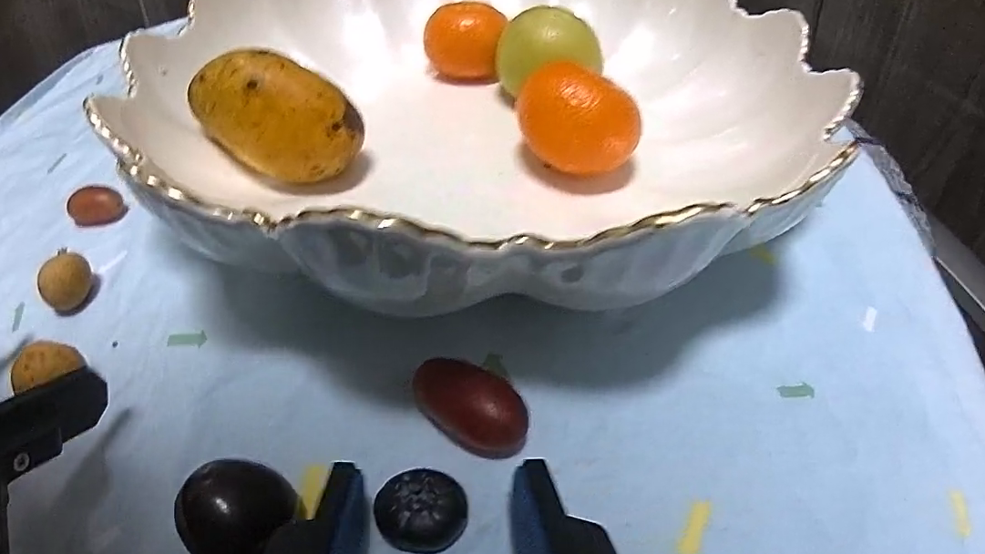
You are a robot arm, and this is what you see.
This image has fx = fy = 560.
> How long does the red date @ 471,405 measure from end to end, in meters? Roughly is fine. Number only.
0.03
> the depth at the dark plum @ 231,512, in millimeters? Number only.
113
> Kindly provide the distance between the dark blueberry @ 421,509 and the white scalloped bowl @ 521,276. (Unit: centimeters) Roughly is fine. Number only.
6
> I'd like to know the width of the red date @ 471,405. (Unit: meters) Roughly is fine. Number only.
0.02
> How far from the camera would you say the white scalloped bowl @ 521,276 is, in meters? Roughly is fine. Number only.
0.12
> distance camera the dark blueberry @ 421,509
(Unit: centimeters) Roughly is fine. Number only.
12
